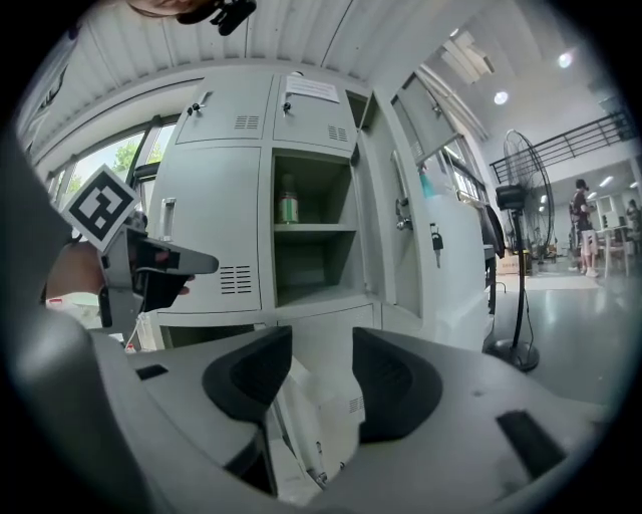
Between point column 384, row 228 and point column 249, row 241, which is nearer the lens?
Options: point column 384, row 228 | point column 249, row 241
point column 384, row 228
Between point column 375, row 149 and point column 264, row 386, which is nearer the lens?
Options: point column 375, row 149 | point column 264, row 386
point column 264, row 386
Between point column 207, row 258 and point column 296, row 210, which is nearer the lens?
Options: point column 207, row 258 | point column 296, row 210
point column 207, row 258
